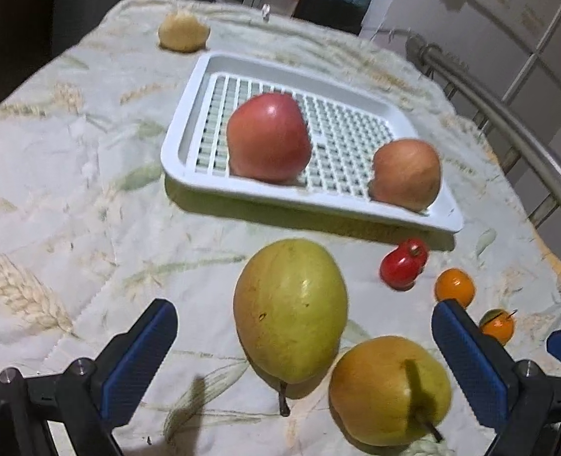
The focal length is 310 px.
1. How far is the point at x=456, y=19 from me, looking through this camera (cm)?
70.8cm
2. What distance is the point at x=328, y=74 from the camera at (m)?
0.521m
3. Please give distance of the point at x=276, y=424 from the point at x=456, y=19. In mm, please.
1129mm
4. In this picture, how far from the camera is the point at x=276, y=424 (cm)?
15.1cm
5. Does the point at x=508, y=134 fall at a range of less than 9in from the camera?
No
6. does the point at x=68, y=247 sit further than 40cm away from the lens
No
